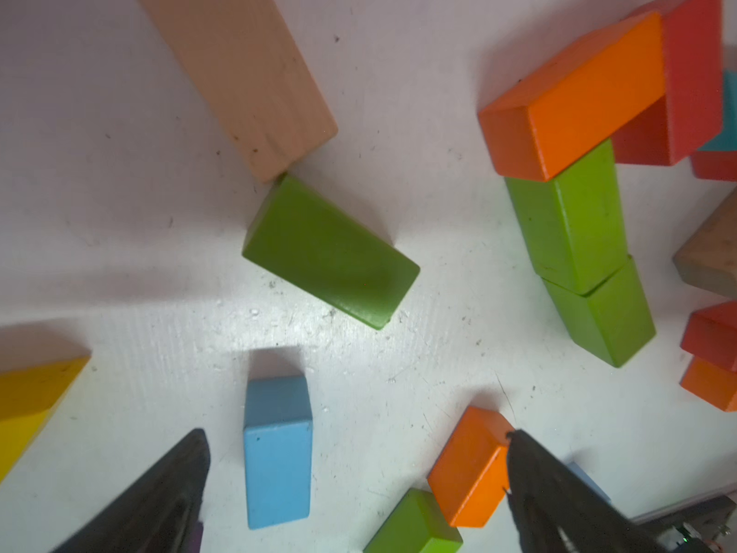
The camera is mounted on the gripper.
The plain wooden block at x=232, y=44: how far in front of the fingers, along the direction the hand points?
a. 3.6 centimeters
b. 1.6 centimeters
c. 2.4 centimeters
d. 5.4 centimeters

a

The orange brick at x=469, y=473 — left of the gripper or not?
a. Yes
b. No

b

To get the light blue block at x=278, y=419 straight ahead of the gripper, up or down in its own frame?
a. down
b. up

a

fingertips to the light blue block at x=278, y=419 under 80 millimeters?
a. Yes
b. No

a

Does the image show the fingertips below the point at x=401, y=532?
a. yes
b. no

b

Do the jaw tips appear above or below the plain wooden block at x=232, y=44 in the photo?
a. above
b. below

b

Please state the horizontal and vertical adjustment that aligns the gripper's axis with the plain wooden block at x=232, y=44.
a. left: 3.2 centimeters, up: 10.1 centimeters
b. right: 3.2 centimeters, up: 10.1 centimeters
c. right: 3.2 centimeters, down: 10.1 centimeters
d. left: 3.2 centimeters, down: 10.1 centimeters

a

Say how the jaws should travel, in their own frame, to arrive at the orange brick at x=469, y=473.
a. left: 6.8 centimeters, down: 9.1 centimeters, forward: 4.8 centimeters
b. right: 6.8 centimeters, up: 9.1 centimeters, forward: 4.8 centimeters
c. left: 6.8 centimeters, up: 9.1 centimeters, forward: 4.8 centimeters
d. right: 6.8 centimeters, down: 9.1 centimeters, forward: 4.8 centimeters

d

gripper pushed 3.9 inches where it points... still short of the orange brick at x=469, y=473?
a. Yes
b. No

b

